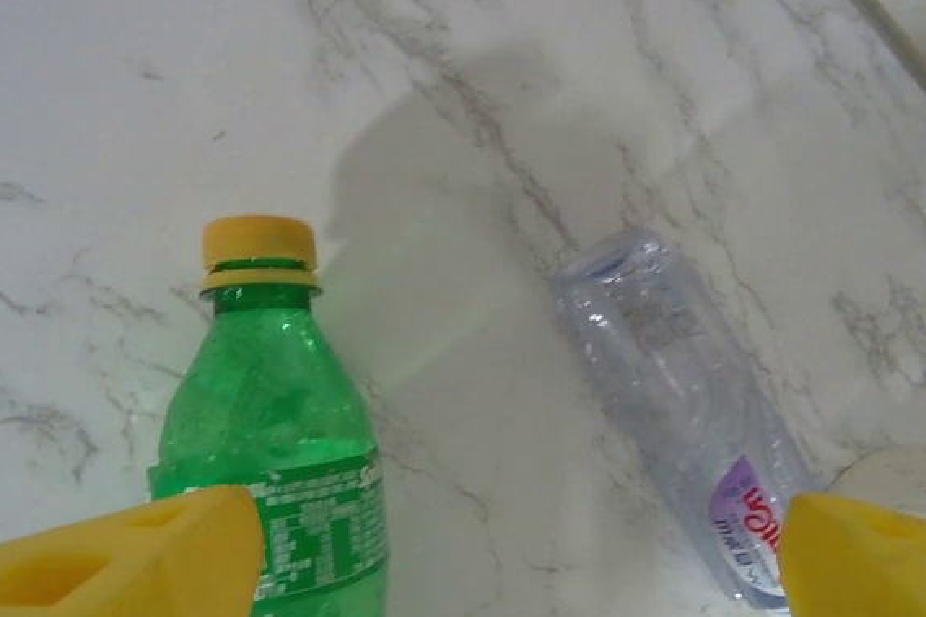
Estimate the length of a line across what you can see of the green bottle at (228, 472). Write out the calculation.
Real span ≈ 5.5 cm
Endpoints: (148, 478), (377, 462)
Apparent span = √((377 - 148)² + (478 - 462)²) = 230 px
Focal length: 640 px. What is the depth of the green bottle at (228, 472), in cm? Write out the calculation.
Depth = focal length · real span / apparent span = 640 · 5.5 / 230 = 15.3 cm
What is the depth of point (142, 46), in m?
0.194
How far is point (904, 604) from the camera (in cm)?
6.5
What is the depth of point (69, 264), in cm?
18.1
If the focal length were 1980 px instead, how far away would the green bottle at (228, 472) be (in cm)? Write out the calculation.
Depth = focal length · real span / apparent span = 1980 · 5.5 / 230 = 47.3 cm
